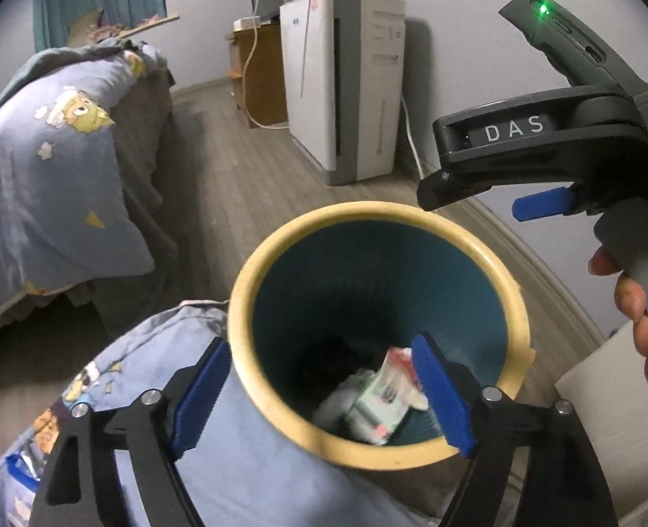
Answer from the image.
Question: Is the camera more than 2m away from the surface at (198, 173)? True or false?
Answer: false

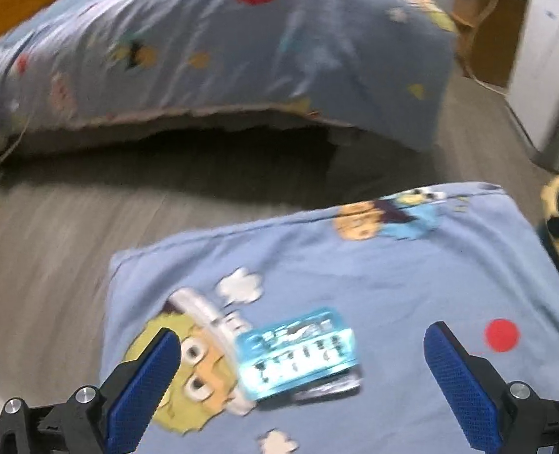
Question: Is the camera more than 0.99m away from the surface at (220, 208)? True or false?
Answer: false

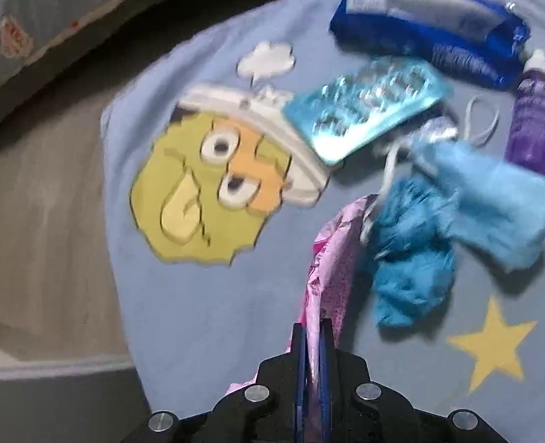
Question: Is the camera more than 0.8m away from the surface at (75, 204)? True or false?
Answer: false

